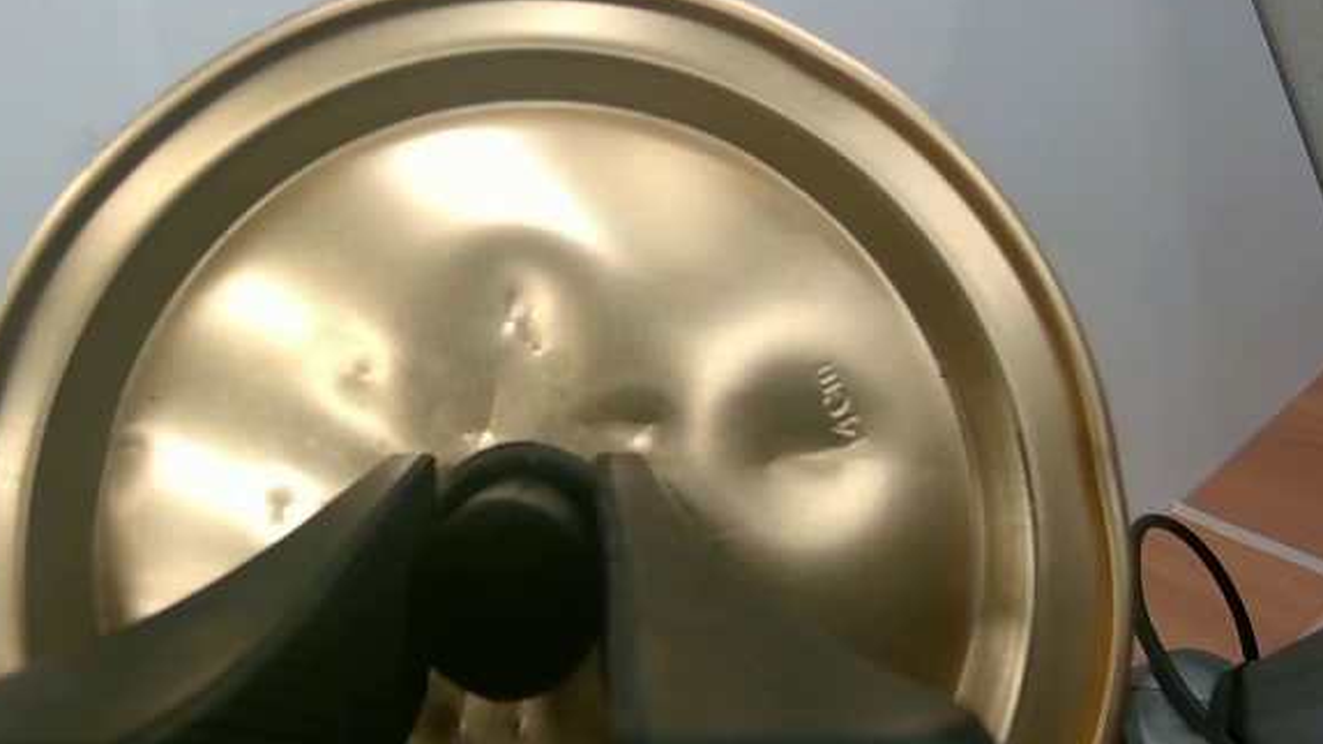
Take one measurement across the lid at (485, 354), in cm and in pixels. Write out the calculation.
True size ≈ 17.2 cm
Endpoints: (8, 301), (1107, 424)
Apparent size = √((1107 - 8)² + (424 - 301)²) = 1106 px
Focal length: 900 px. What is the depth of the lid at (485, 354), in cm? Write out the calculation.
Distance = focal length · true size / apparent size = 900 · 17.2 / 1106 = 14.0 cm
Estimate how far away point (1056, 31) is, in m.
0.62
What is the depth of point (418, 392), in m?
0.14
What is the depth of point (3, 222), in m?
0.42
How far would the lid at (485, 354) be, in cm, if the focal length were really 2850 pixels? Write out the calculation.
Distance = focal length · true size / apparent size = 2850 · 17.2 / 1106 = 44.3 cm
